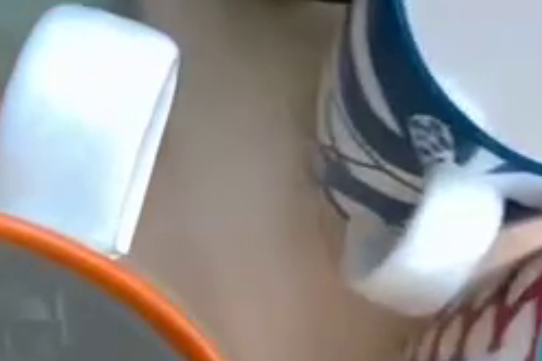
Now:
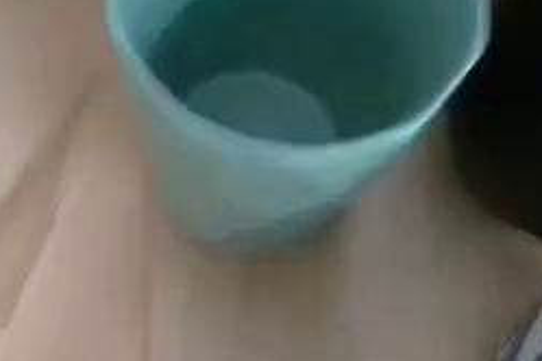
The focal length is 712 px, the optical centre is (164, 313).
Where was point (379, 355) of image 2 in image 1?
[204, 154]
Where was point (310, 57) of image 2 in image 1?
out of view
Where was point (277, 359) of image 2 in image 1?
hidden
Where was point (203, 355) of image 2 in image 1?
hidden
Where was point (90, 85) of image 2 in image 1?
out of view
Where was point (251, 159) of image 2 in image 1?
out of view
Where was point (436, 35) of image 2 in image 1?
out of view
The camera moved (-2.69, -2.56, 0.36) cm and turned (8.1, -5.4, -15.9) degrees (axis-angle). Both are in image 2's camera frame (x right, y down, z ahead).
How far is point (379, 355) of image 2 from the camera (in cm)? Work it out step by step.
Same point in image 1: (204, 154)
Lens distortion: small
Without the rotation = (204, 154) rotated by (-8.1, 5.4, 15.9) degrees = (298, 281)
Disparity in x = 298 − 379 = -81 px
Pixels from centre = 298 − 164 = 134 px
Depth = (focal length × move right − pixels from centre × move ahead) / disparity = (712 × (-2.69) − 134 × 0.36) / (-81) = (-1915.28 − 48.24) / (-81) = -1963.52 / (-81) = 24.2 cm
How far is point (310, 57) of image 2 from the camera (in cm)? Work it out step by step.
Same point in image 1: out of view, so can't triangulate
Estimated depth ≈ 24.5 cm
